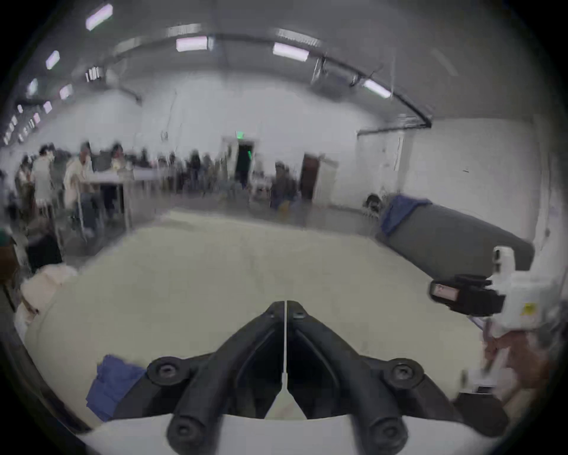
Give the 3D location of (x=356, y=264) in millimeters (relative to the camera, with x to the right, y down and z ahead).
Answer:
(445, 221, 960)

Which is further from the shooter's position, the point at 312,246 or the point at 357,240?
the point at 357,240

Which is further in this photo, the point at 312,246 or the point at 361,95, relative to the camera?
the point at 361,95

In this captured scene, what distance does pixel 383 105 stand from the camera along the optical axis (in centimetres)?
532.7

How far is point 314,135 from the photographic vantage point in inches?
257.83

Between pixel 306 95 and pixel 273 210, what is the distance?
562.1 centimetres

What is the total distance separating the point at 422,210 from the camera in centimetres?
103.9

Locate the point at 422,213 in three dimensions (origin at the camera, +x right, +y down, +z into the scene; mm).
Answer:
(1085, -113, 1030)

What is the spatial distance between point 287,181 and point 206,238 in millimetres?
3810

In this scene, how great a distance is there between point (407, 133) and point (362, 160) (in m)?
2.735

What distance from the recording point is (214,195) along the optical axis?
15.585 ft

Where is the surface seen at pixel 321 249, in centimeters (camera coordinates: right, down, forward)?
(24.5, 14.0, 109.0)

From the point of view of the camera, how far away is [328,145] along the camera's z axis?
677.7 centimetres

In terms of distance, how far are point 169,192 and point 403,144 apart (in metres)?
9.455

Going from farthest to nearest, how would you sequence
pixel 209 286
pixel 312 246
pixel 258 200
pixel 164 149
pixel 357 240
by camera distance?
pixel 164 149
pixel 258 200
pixel 357 240
pixel 312 246
pixel 209 286

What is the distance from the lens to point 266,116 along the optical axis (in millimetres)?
5972

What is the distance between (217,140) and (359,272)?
280.61 inches

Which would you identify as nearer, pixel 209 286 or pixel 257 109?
pixel 209 286

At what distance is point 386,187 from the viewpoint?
275.72 inches

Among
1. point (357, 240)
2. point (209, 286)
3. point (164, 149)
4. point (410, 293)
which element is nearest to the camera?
point (209, 286)

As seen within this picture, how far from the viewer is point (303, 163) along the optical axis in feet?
22.731

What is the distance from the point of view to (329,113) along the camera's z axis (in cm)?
625.6

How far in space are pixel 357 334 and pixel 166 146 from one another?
831.9cm
